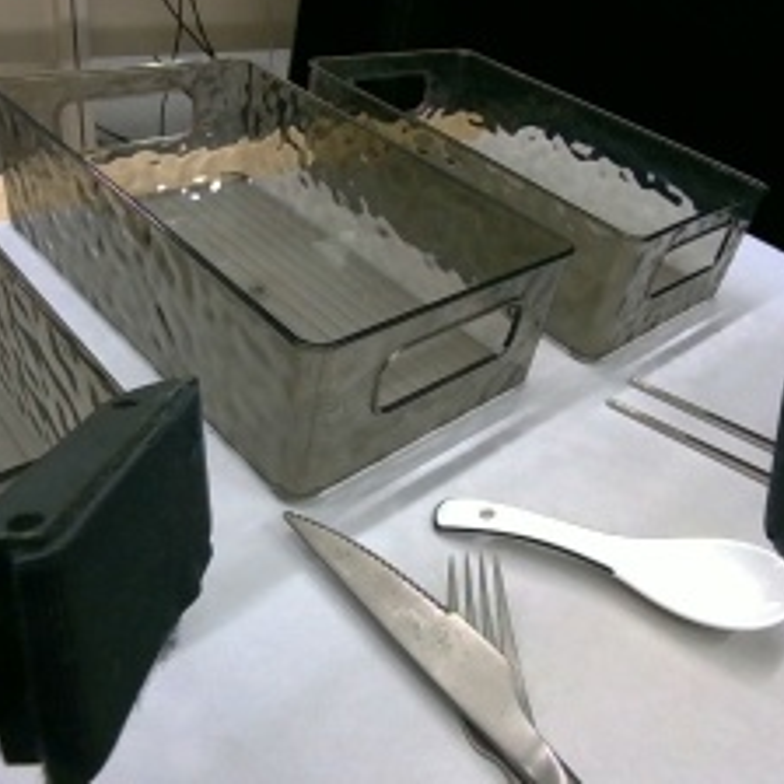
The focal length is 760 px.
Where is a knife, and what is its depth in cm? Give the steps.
Pixel: (439, 638)
Edge pixels: (416, 661), (461, 621)
Span in the image = sqrt((461 - 416)**2 + (661 - 621)**2) = 60 px
Physical span ~ 1.9 cm
Depth = focal length * physical span / span in the image = 760 * 1.9 / 60 = 24.1 cm
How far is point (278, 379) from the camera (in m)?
0.262
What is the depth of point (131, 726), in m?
0.215
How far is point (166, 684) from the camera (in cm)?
22.6
